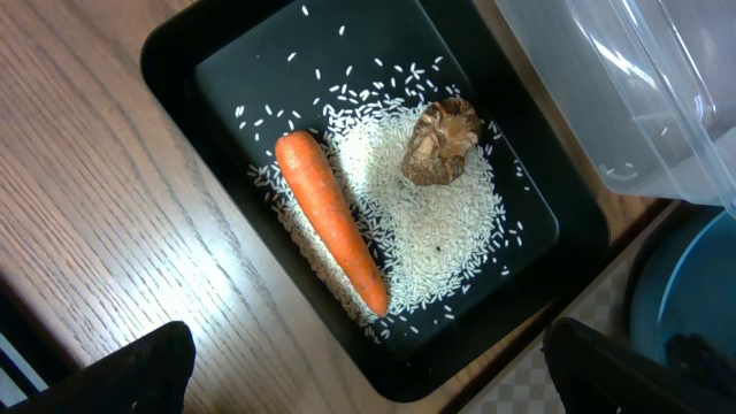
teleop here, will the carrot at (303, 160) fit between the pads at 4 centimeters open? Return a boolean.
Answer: True
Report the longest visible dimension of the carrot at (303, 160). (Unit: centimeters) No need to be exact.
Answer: 13
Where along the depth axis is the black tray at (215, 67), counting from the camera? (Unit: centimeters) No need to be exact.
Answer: 25
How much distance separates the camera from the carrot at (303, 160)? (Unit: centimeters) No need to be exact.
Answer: 23
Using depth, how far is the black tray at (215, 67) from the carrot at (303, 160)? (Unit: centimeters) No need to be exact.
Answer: 9
